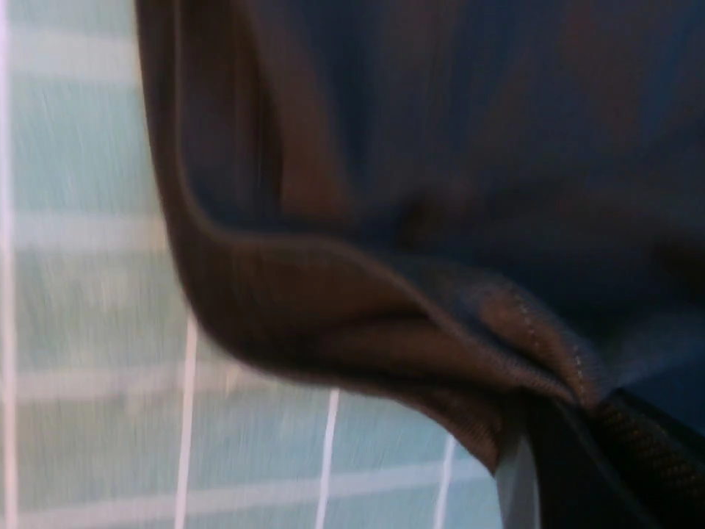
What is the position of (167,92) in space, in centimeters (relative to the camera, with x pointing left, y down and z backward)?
(4.7, -4.3, -16.6)

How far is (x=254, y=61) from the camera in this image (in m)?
0.17

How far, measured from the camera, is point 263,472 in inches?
8.22

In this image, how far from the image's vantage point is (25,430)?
0.17 metres

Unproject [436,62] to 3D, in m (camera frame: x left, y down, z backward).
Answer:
(-0.023, -0.056, -0.188)

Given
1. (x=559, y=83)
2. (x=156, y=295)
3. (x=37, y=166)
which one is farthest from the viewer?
(x=559, y=83)

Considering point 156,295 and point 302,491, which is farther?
point 302,491

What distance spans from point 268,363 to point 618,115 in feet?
0.43

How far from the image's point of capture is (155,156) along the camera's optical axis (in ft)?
0.55

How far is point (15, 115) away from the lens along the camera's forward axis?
152 millimetres

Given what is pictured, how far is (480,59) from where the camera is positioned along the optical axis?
0.19 meters

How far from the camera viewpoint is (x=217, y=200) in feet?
0.57

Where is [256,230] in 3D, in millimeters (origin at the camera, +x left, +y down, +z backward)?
(26, -9, -179)

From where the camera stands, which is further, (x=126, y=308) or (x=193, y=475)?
(x=193, y=475)

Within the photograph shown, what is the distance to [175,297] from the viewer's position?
0.596 feet

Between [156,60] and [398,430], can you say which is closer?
[156,60]

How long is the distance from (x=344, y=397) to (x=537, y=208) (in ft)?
0.28

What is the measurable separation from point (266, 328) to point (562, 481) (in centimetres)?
11.3

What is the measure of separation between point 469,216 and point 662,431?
107mm

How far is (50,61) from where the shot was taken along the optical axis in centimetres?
15.2

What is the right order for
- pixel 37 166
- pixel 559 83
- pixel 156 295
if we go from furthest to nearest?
1. pixel 559 83
2. pixel 156 295
3. pixel 37 166

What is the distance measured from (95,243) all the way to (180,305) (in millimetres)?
29
